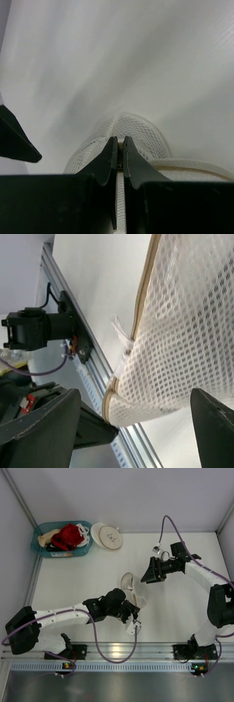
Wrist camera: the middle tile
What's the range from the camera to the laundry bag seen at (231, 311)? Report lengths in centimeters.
15.6 cm.
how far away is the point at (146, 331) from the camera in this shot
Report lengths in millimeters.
That's 177 mm.
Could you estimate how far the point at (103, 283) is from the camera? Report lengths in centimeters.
Approximately 47.6 cm.
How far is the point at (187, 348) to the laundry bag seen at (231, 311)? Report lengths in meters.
0.038 m or so.
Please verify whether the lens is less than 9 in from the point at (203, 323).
Yes.
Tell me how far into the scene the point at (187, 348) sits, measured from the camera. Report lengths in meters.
I'd estimate 0.173 m.
